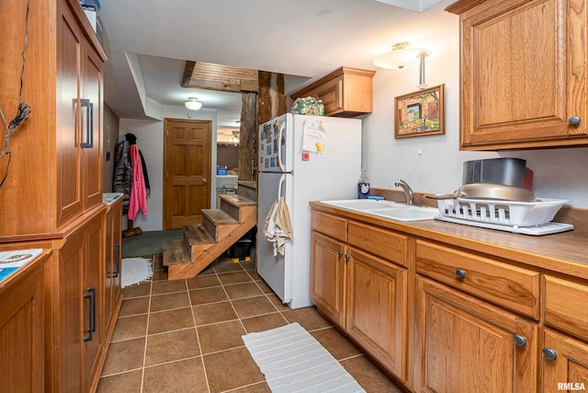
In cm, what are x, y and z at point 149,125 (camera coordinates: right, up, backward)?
(-262, 128, -558)

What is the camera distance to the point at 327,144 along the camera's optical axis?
8.63 ft

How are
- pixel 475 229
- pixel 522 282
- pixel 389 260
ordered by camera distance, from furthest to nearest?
1. pixel 389 260
2. pixel 475 229
3. pixel 522 282

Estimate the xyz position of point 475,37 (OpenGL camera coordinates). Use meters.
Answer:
(0.87, 0.76, -1.47)

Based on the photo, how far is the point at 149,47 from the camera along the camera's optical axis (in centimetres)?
229

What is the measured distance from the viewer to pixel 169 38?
2.13 meters

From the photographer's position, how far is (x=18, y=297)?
0.73 meters

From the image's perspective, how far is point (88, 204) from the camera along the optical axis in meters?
1.47

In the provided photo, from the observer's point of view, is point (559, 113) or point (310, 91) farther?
point (310, 91)

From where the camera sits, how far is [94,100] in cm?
158

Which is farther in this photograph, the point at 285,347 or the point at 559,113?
the point at 285,347

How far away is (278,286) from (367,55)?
2035 millimetres

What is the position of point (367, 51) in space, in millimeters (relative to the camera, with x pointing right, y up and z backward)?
(550, 1079, -2287)

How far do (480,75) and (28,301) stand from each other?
74.2 inches

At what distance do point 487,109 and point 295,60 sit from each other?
5.16 feet

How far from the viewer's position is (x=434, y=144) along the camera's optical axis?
2174 mm

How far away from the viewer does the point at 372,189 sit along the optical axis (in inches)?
108

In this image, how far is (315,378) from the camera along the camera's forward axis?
66.4 inches

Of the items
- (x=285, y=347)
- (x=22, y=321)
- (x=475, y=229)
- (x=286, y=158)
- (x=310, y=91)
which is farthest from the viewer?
(x=310, y=91)

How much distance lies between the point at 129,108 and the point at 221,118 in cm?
255

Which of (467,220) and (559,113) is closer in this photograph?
(559,113)

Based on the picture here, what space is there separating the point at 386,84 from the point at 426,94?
51 cm

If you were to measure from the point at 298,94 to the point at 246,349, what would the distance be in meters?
2.66
